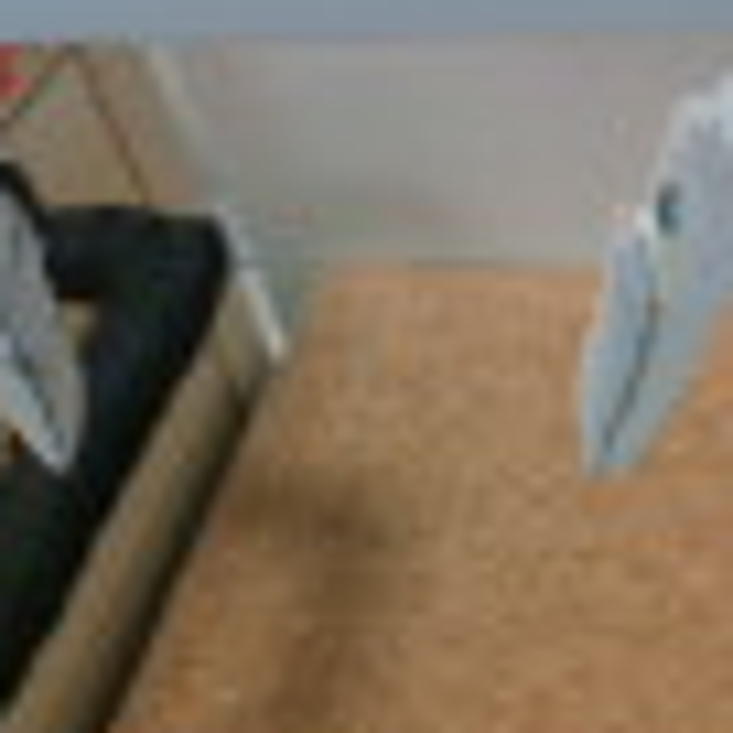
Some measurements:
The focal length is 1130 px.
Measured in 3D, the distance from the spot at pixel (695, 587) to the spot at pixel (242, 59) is 29.6 cm.
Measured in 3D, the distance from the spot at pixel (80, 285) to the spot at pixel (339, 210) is 21.5 cm.
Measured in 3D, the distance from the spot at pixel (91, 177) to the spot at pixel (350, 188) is 15.9 cm.
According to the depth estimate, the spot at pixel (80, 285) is 35.7 cm from the camera.
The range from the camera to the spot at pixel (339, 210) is 55.2 cm.
